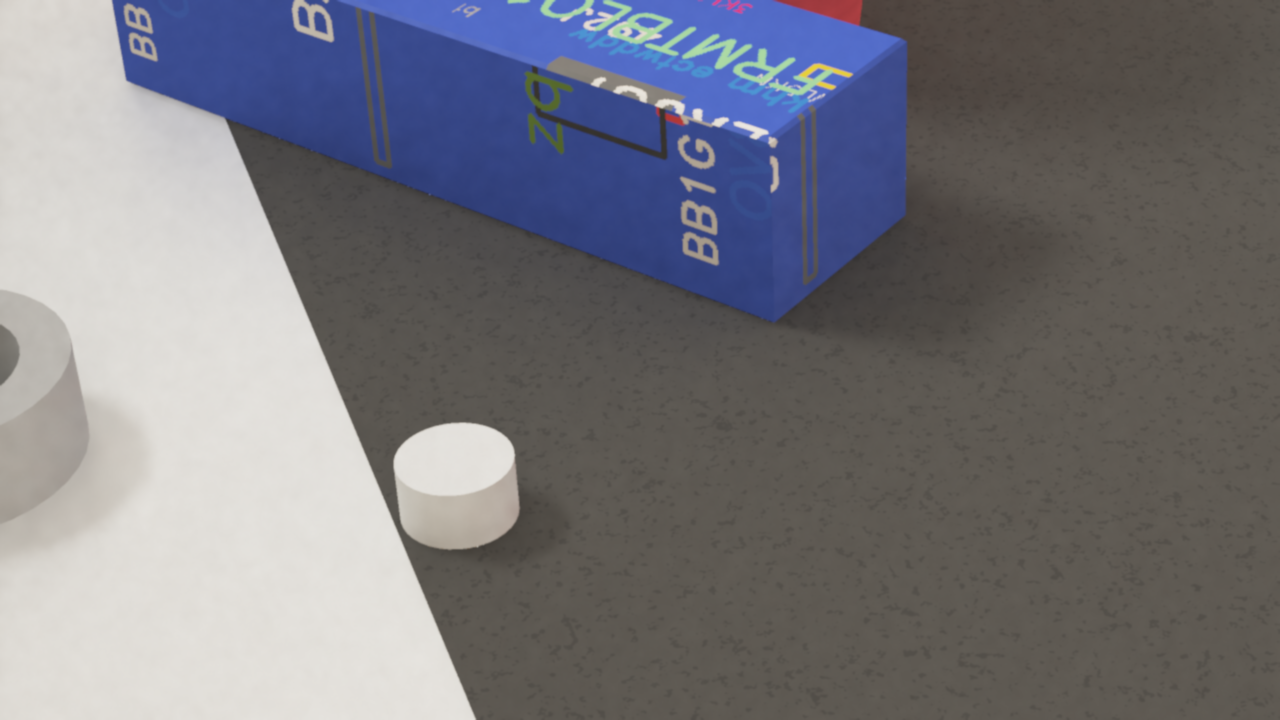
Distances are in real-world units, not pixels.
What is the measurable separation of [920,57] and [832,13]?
0.078 feet

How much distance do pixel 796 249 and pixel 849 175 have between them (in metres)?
0.019

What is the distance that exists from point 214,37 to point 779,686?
0.702ft

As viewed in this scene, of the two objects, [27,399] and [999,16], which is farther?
[999,16]

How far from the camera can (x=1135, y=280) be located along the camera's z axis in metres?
0.498

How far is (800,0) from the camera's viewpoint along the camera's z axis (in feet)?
1.819

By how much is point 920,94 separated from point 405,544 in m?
0.174

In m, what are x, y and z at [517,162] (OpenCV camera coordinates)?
(-0.023, -0.038, 0.514)

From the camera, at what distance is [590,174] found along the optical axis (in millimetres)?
503

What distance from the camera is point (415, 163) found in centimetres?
53.3

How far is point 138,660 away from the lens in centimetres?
42.4

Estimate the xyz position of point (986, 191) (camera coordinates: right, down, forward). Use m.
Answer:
(0.068, -0.033, 0.527)

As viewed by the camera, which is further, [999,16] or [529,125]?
[999,16]

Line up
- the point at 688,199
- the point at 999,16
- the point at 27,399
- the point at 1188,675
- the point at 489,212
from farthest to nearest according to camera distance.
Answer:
1. the point at 999,16
2. the point at 489,212
3. the point at 688,199
4. the point at 27,399
5. the point at 1188,675

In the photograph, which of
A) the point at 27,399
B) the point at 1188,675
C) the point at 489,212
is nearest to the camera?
the point at 1188,675

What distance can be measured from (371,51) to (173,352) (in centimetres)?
7.4

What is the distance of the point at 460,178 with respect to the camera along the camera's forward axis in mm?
527

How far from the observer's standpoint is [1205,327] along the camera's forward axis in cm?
48.5

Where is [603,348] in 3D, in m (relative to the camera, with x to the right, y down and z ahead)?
(-0.007, -0.002, 0.489)

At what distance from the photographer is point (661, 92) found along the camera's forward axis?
0.485 metres

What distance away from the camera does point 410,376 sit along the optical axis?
484 millimetres

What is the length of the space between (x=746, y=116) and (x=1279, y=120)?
130 mm
